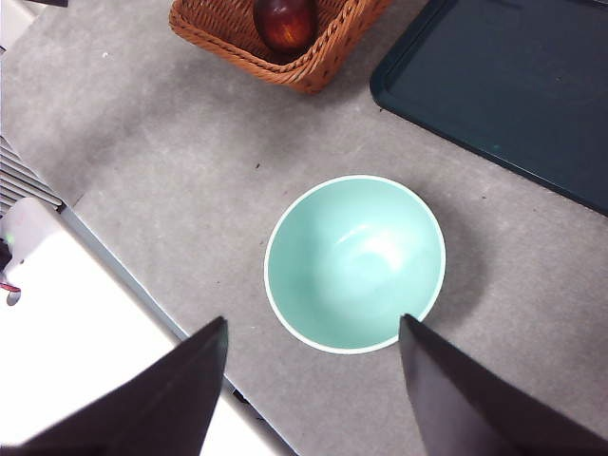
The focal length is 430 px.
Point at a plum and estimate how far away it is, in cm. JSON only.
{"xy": [283, 21], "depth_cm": 37.8}
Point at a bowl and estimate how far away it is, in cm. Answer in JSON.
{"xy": [353, 263], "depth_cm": 33.5}
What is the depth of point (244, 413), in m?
0.321
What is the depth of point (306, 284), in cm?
32.0
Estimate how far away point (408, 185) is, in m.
0.344
